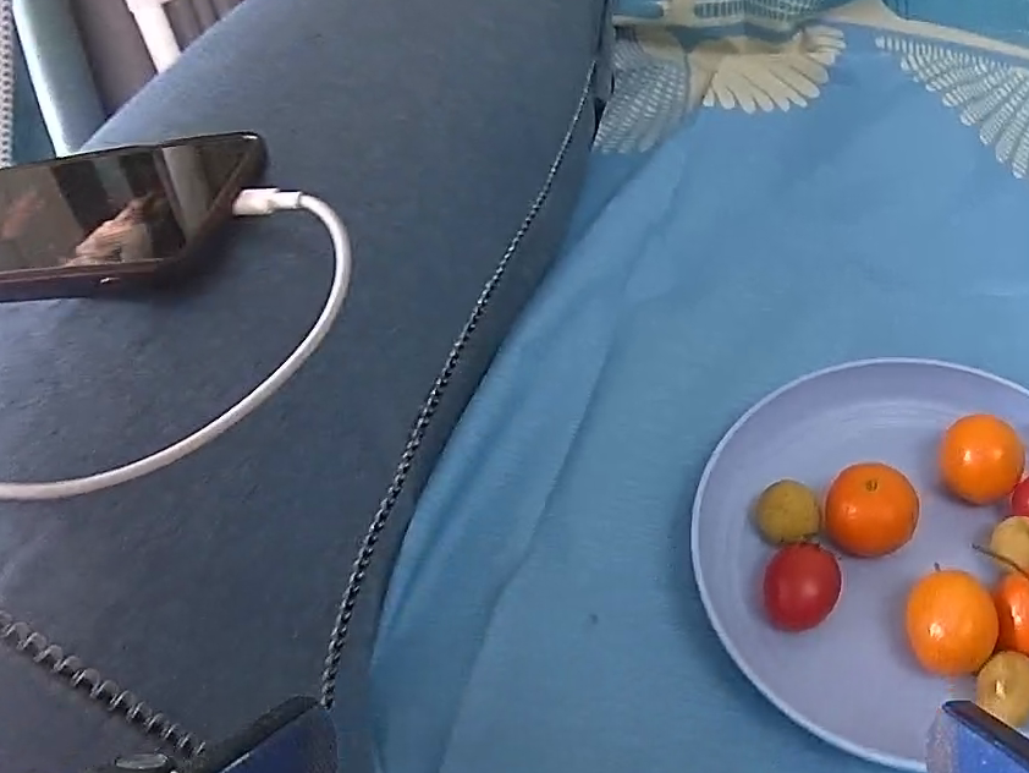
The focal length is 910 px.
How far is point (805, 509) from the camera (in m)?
0.360
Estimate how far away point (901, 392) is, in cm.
40.0
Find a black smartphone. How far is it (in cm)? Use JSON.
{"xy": [128, 214], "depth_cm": 26.9}
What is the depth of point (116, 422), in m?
0.241
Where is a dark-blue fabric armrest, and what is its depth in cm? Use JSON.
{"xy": [414, 71], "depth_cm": 38.1}
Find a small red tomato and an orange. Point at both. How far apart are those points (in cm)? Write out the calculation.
Small red tomato: pixel (801, 579), depth ≈ 33.8 cm
Orange: pixel (869, 502), depth ≈ 34.9 cm
Gap across the image ≈ 4.1 cm
Depth gap = 34.9 - 33.8 = 1.1 cm
Distance = √(gap across the image² + depth gap²) = √(4.1² + 1.1²) = 4.2 cm
